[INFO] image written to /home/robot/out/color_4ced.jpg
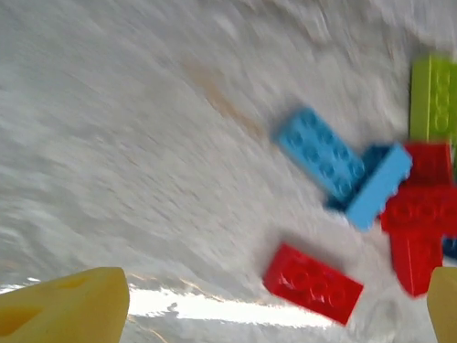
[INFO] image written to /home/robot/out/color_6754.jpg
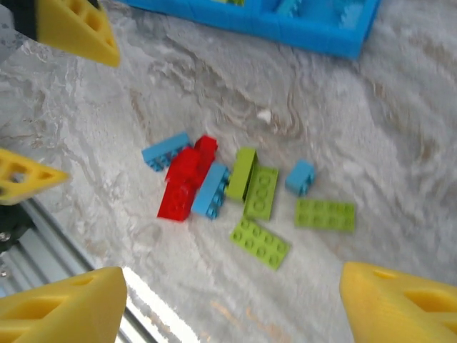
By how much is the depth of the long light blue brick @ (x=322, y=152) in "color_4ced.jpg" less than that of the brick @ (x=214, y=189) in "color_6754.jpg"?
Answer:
8.3 cm
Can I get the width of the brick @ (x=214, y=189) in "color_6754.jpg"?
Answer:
Roughly 2.8 cm
